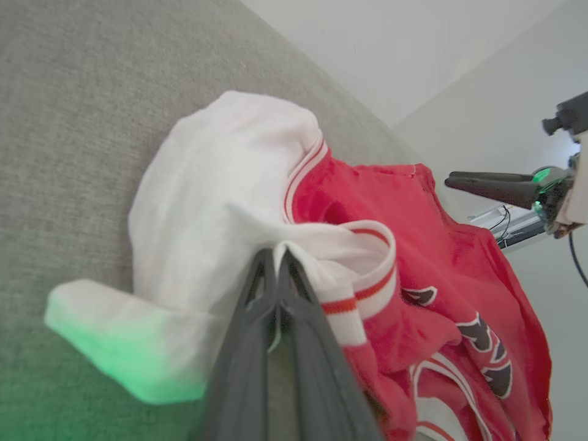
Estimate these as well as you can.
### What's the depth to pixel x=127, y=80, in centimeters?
12.0 cm

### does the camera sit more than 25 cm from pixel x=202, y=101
nope

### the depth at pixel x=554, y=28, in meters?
0.637 m

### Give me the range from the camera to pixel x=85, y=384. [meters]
0.078 m

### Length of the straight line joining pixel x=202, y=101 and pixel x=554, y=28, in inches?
33.6 in

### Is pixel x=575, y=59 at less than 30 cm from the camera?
nope

